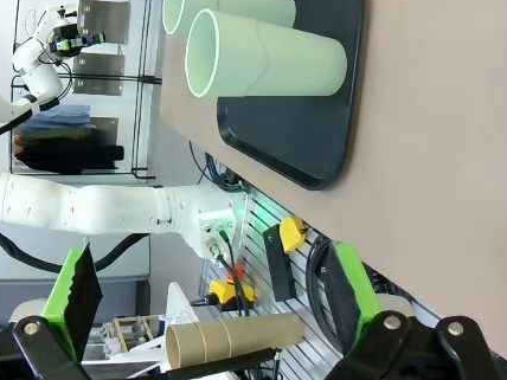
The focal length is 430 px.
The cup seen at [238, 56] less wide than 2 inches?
No.
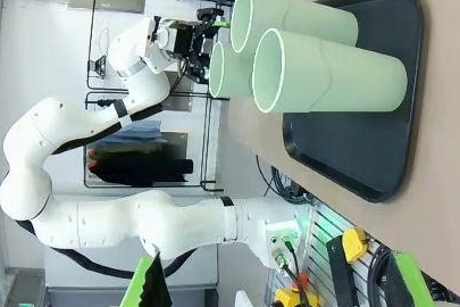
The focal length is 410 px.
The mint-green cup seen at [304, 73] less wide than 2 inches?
No.
